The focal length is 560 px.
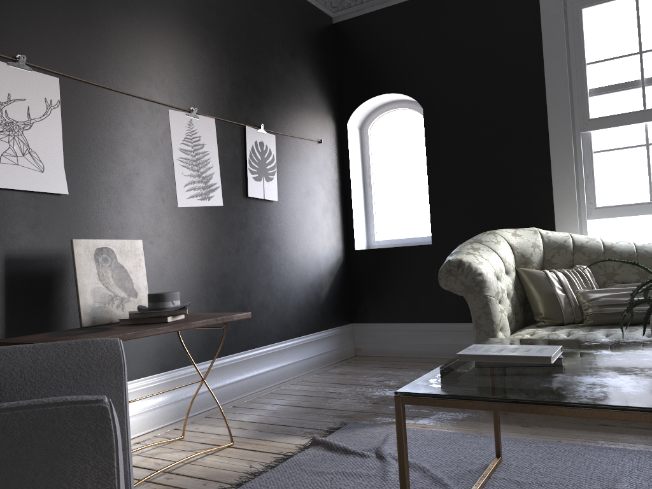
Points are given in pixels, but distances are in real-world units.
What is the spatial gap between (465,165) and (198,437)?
3.39 meters

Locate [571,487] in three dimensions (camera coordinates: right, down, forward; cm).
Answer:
(97, 92, 224)

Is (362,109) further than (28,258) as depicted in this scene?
Yes

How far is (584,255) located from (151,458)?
3.19 metres

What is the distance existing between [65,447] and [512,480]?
82.4 inches

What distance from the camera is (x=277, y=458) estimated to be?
283cm

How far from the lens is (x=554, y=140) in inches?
185

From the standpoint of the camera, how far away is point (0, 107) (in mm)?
2809

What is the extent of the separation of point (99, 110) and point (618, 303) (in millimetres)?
3376

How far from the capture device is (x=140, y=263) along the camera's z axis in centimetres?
313

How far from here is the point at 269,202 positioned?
4.73 metres

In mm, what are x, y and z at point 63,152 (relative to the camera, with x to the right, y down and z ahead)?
(-1440, -568, 3102)

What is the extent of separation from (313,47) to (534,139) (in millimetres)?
2278

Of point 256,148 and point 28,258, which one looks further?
point 256,148

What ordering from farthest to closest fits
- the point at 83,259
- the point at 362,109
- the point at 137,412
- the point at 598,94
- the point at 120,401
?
1. the point at 362,109
2. the point at 598,94
3. the point at 137,412
4. the point at 83,259
5. the point at 120,401

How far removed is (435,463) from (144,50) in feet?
9.91

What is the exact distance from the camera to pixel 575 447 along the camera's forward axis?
8.82 ft

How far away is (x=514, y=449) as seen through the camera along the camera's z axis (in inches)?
106

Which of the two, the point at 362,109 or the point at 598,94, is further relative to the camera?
the point at 362,109

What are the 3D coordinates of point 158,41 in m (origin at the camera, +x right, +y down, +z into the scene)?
(-1.11, -1.43, 3.76)

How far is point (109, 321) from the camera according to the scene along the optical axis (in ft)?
9.53

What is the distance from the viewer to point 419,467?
2534mm

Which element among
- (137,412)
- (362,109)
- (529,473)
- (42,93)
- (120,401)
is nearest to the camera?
(120,401)
